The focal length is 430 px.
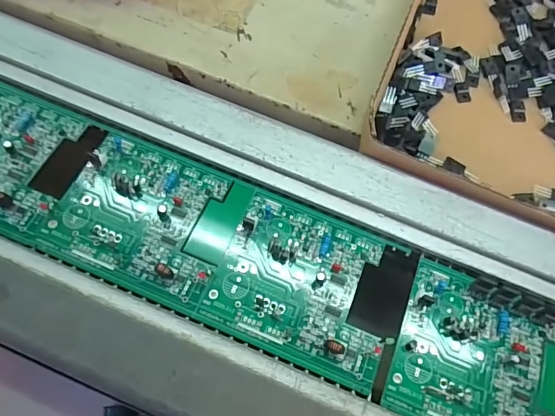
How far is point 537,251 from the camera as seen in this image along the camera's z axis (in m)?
0.273

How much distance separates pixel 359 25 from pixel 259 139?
0.482 feet

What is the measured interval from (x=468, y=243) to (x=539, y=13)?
0.230 metres

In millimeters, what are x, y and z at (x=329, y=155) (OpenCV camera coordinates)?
(35, -36, 291)

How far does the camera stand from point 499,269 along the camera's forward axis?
27.4 cm

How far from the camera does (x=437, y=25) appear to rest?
13.91 inches

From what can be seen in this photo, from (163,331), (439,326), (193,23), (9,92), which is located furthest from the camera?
(193,23)

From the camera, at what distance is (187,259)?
0.870 feet

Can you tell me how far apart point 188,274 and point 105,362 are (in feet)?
0.213

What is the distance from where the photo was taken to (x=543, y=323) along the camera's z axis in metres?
0.263

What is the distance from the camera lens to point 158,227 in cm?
27.0

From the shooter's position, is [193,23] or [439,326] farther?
[193,23]

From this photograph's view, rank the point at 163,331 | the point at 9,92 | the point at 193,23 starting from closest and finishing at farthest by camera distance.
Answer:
the point at 163,331, the point at 9,92, the point at 193,23

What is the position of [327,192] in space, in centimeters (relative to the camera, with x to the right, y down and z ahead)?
(3.3, -1.0, 28.2)

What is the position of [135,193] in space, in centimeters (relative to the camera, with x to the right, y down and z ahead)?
(-9.3, -1.0, 28.0)

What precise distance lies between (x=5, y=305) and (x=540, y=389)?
30.6 cm

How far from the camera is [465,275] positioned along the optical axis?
277 millimetres

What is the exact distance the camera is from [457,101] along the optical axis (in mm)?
328

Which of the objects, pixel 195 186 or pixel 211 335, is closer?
pixel 211 335

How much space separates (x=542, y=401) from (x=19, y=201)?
1.106ft

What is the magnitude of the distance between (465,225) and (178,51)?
24.9 centimetres

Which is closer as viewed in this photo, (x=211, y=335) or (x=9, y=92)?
(x=211, y=335)

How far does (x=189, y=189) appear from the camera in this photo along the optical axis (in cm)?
28.5
